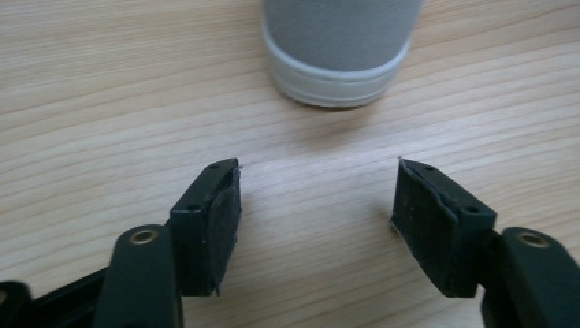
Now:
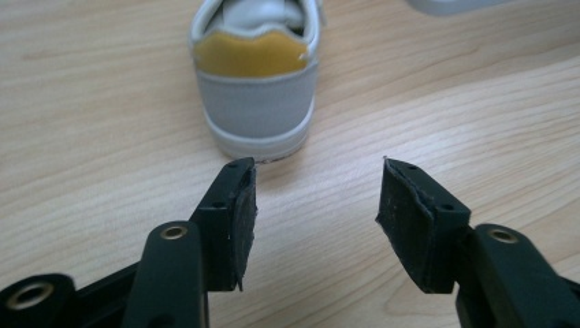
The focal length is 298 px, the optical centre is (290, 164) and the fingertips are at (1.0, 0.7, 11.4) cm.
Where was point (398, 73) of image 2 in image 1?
[507, 18]
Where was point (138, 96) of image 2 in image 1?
[178, 16]
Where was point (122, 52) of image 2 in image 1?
out of view
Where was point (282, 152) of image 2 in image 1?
[360, 98]
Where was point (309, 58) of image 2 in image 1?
out of view
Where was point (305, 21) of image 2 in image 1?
out of view
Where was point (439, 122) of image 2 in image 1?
[561, 83]
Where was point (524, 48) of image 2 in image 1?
out of view
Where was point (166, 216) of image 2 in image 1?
[202, 164]
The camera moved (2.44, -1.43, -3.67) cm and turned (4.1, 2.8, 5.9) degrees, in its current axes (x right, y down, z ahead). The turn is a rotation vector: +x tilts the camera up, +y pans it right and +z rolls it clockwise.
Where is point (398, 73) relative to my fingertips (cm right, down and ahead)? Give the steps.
Same point in image 1: (507, 18)
Lens distortion: small
Corrected for the turn = (507, 18) rotated by (-4.1, -2.8, -5.9) degrees = (465, 28)
Shift in x = 465 − 398 = 67 px
Pixels from centre = 465 − 290 = 175 px
Depth = (focal length × move right − pixels from centre × move ahead) ÷ shift = (298 × 2.44 − 175 × (-3.67)) ÷ 67 = (727.12 − (-642.25)) ÷ 67 = 1369.37 ÷ 67 = 20.4 cm
Right of the camera = (x − centre x) × depth ÷ focal length = (398 − 290) × 20.4 ÷ 298 = 7.4 cm
Down from the camera = (y − centre y) × depth ÷ focal length = (73 − 164) × 20.4 ÷ 298 = -6.2 cm
From the fingertips = (right, down, depth) − fingertips = (7.4, -6.2, 20.4) − (1.0, 0.7, 11.4) = (6.4, -6.9, 9.0) cm
Between the fingers? no
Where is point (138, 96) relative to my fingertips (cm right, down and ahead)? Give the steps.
Same point in image 1: (178, 16)
Lens distortion: small
Corrected for the turn = (178, 16) rotated by (-4.1, -2.8, -5.9) degrees = (151, 52)
Shift in y = 52 − 96 = -44 px
Pixels from centre = 52 − 164 = -112 px
Depth = (focal length × move down − pixels from centre × move ahead) ÷ shift = (298 × (-1.43) − (-112) × (-3.67)) ÷ (-44) = (-426.14 − 411.04) ÷ (-44) = -837.18 ÷ (-44) = 19.0 cm
Right of the camera = (x − centre x) × depth ÷ focal length = (138 − 290) × 19.0 ÷ 298 = -9.7 cm
Down from the camera = (y − centre y) × depth ÷ focal length = (96 − 164) × 19.0 ÷ 298 = -4.3 cm
From the fingertips = (right, down, depth) − fingertips = (-9.7, -4.3, 19.0) − (1.0, 0.7, 11.4) = (-10.7, -5.0, 7.6) cm
Between the fingers? no
